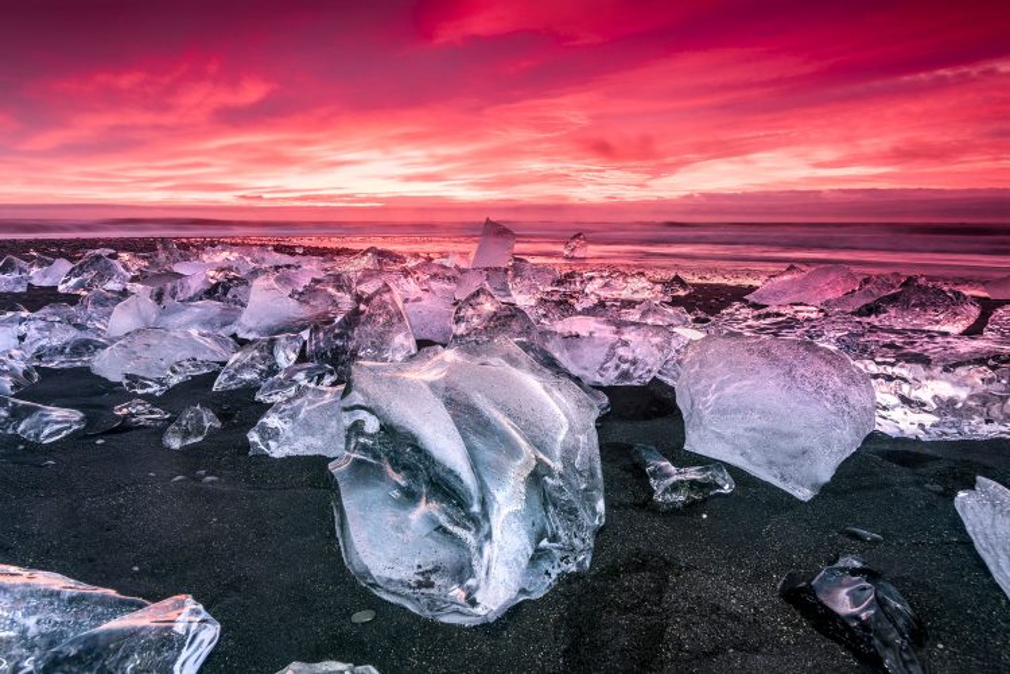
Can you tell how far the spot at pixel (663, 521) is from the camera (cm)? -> That's 144.9 cm.
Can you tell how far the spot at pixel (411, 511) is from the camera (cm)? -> That's 123.9 cm.
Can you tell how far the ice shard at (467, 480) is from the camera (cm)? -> That's 122.8 cm.
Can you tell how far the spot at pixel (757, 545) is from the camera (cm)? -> That's 136.3 cm.
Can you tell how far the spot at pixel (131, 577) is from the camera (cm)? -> That's 126.3 cm.
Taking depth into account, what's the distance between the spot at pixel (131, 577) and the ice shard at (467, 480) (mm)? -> I'd say 646 mm.
